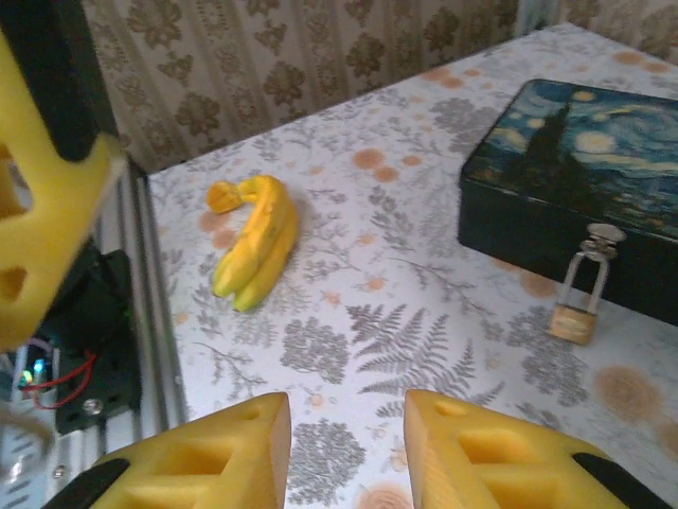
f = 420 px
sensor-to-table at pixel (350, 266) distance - 41.5 centimeters
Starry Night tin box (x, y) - (572, 159)
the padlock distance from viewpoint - 31.9 centimeters
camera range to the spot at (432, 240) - 42.1 centimeters
